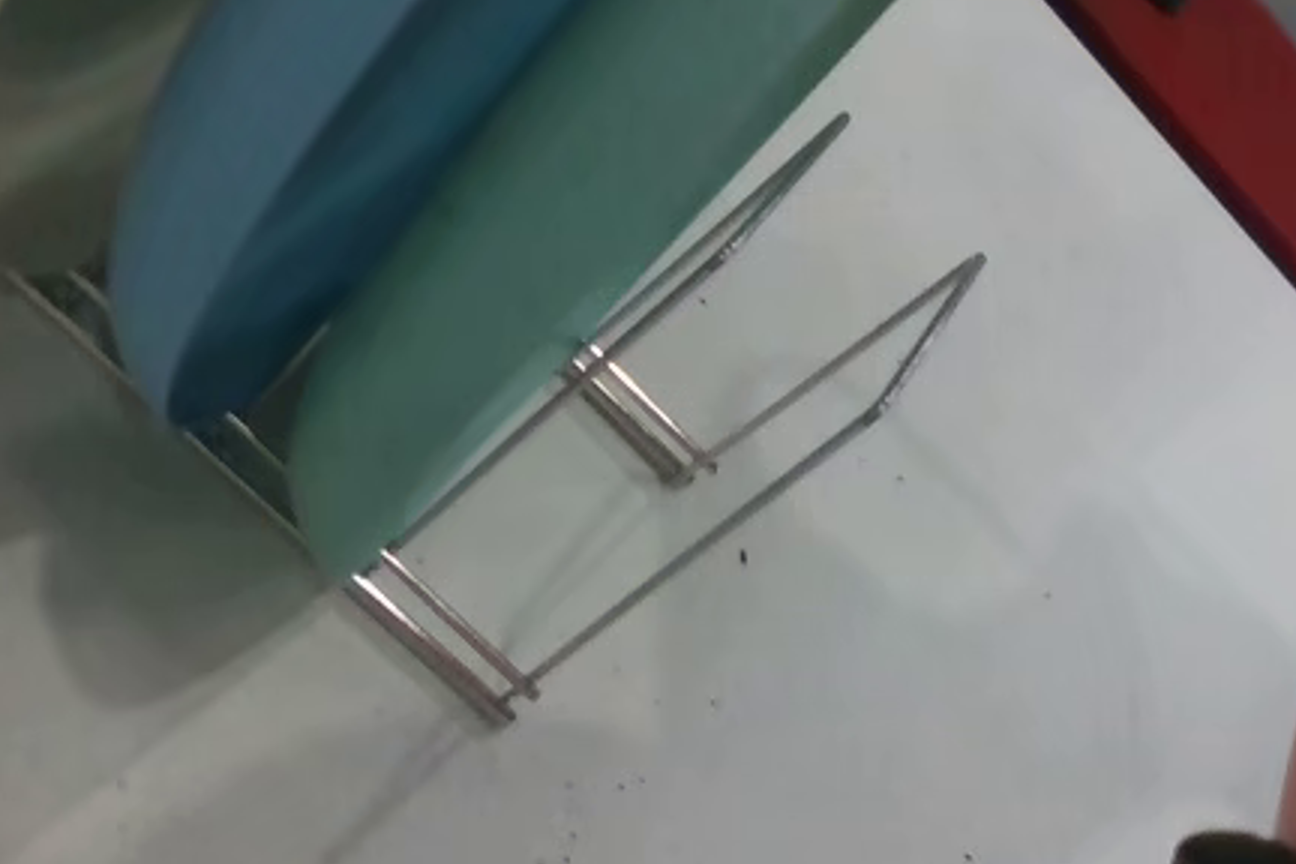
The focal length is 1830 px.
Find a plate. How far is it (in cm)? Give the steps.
Position in the image: (739, 1)
Endpoints: (546, 57), (706, 202)
Span in pixels = sqrt((706 - 546)^2 + (202 - 57)^2) = 216 px
Actual span ≈ 2.5 cm
Depth = focal length * actual span / span in pixels = 1830 * 2.5 / 216 = 21.2 cm
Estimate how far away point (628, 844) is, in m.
0.366
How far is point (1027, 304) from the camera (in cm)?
55.5
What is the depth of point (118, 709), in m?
0.310
